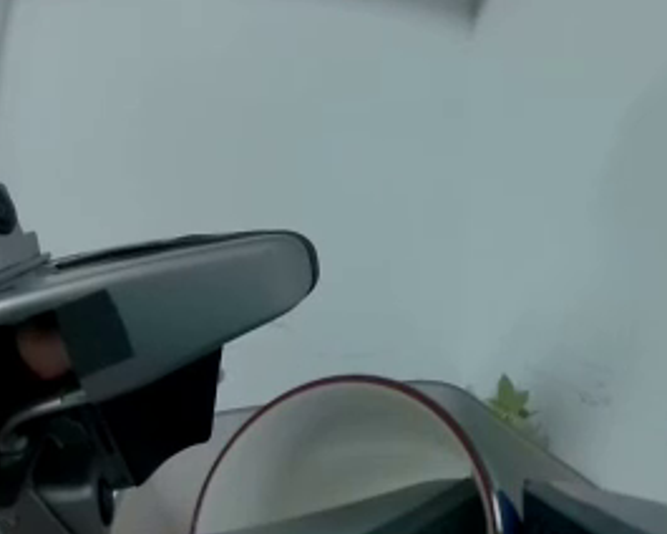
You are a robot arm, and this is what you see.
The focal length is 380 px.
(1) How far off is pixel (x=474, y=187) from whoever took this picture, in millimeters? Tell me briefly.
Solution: The distance from the camera to pixel (x=474, y=187) is 733 millimeters.
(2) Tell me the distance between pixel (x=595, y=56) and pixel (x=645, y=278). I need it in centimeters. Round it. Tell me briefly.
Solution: From pixel (x=595, y=56) to pixel (x=645, y=278) it is 33 centimeters.
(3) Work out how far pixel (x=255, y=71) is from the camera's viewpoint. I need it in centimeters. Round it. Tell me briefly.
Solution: Pixel (x=255, y=71) sits 70 centimeters from the camera.
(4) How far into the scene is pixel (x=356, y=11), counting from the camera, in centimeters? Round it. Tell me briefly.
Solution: The distance from the camera to pixel (x=356, y=11) is 71 centimeters.
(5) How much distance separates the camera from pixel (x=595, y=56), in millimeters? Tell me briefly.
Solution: Pixel (x=595, y=56) lies at roughly 404 millimeters from the camera.
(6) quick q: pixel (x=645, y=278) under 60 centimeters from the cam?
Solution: Yes
